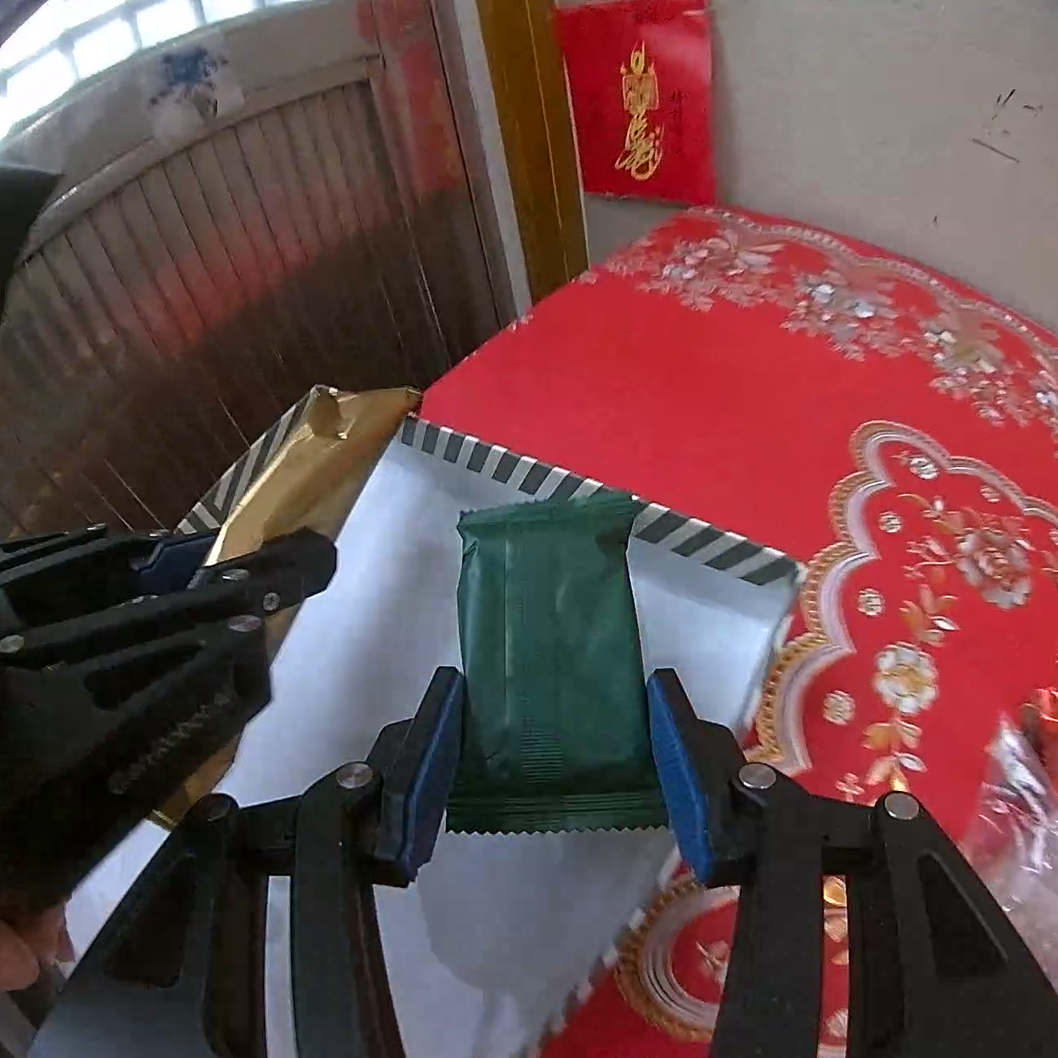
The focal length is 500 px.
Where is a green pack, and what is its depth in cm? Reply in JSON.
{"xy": [553, 732], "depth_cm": 10.7}
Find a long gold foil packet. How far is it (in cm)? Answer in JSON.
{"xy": [314, 479], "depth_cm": 14.4}
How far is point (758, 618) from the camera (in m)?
0.153
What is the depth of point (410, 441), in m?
0.199
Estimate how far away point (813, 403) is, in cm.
22.5
